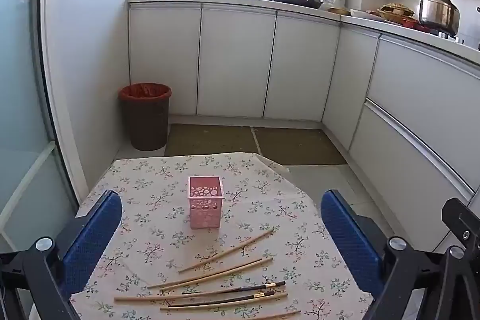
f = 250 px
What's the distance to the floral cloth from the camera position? Somewhere near 0.478 m.
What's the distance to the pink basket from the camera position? Somewhere near 0.493 m.
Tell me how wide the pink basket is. 0.071 m, roughly.
